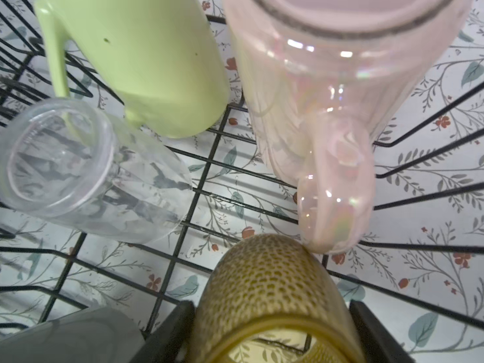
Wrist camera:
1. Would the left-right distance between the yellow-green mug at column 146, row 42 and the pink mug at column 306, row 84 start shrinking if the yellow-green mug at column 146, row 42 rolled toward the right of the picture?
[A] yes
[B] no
A
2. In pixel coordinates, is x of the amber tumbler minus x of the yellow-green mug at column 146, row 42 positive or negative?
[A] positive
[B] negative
A
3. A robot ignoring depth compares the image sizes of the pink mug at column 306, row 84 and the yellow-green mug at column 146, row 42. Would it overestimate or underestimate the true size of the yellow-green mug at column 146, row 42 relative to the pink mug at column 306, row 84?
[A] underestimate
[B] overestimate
A
